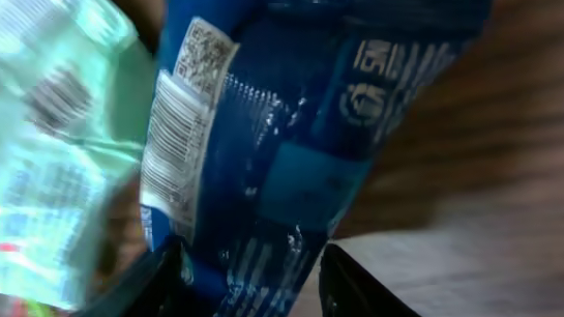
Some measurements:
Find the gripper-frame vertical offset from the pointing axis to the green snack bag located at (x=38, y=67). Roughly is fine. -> The up/down offset of the green snack bag located at (x=38, y=67) from the tool axis, in the gripper's own frame, is 5 cm up.
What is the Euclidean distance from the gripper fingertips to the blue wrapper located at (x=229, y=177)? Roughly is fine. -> About 4 cm from the blue wrapper located at (x=229, y=177).
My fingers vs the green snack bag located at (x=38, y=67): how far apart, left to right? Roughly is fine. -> Roughly 5 cm left.
